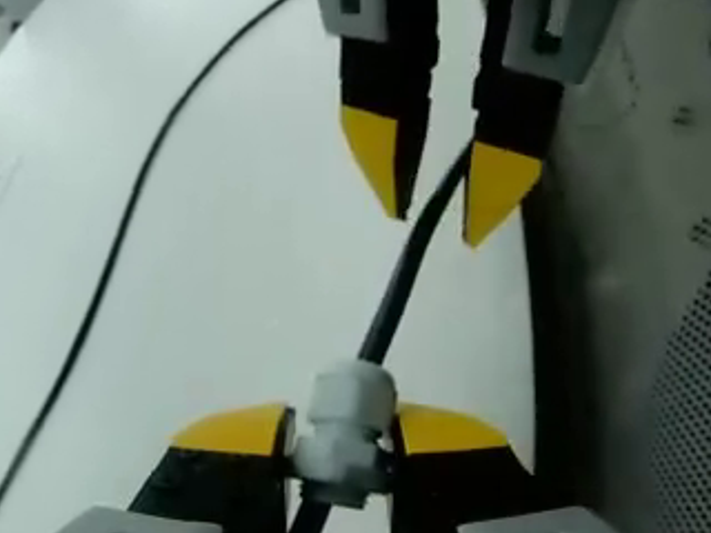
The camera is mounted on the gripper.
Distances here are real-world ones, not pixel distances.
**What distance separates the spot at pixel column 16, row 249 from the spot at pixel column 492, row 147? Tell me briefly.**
Roughly 18.5 in in a straight line.

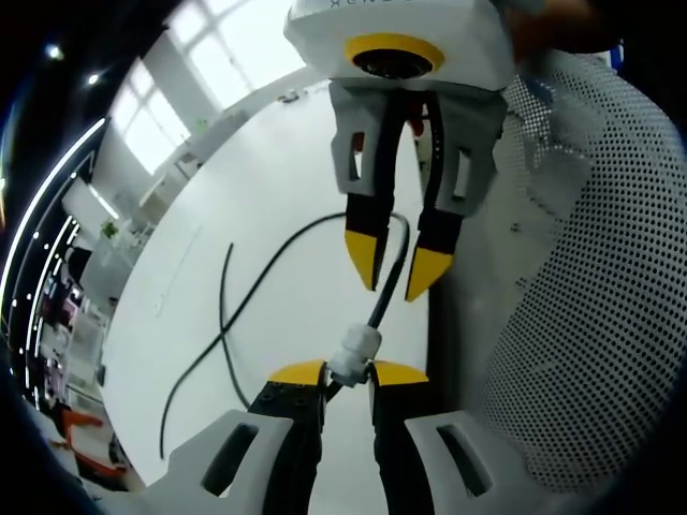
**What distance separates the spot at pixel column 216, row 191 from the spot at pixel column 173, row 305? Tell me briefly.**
Roughly 17.0 in in a straight line.

